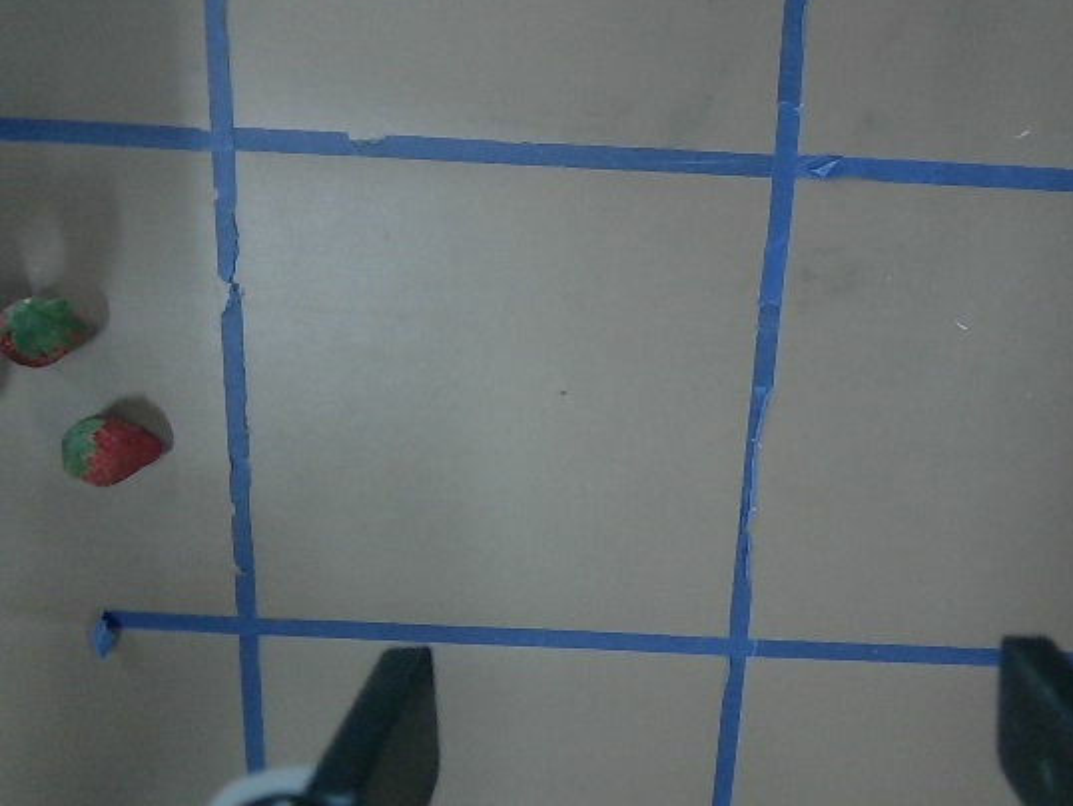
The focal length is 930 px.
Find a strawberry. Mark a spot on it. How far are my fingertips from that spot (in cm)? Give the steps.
Where the fingertips would meet: at (712, 664), depth ≈ 16.0 cm
Strawberry: at (108, 447), depth ≈ 40.3 cm
Ahead = object depth - fingertip depth = 40.3 - 16.0 = 24.3 cm
Right of the fingertips ≈ -24.5 cm
Down from the fingertips ≈ -0.6 cm
Total distance = sqrt(ahead^2 + right^2 + down^2) = sqrt(24.3^2 + (-24.5)^2 + (-0.6)^2) = 34.5 cm
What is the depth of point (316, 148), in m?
0.398
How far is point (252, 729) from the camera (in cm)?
47.0
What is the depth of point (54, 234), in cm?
40.7
